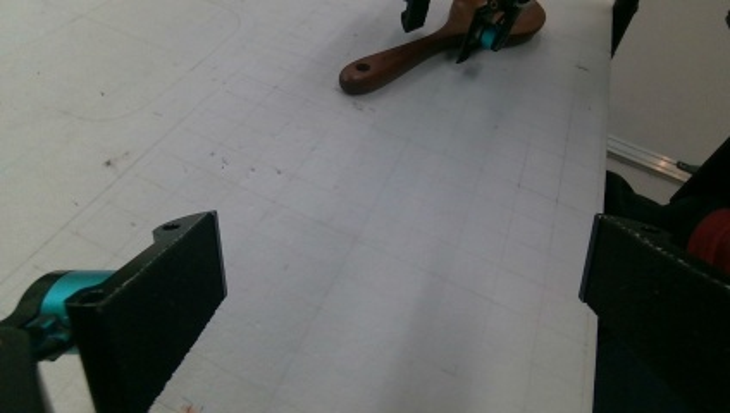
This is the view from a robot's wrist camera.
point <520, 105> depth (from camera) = 10.6 inches
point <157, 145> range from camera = 8.2 inches
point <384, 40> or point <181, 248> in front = Point <181, 248>
